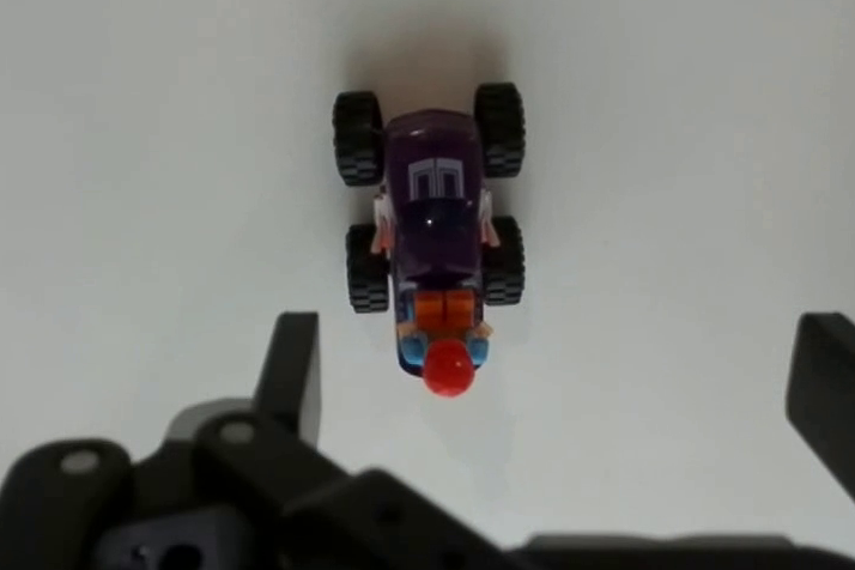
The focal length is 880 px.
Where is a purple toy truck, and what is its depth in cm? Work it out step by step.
Location: (434, 258)
Edges: (427, 109), (445, 396)
Size in the image = sqrt((445 - 427)^2 + (396 - 109)^2) = 288 px
True size ≈ 7.6 cm
Distance from the camera = focal length * true size / size in the image = 880 * 7.6 / 288 = 23.2 cm
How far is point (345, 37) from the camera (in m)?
0.26
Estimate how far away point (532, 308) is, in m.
0.29
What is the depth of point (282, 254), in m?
0.28
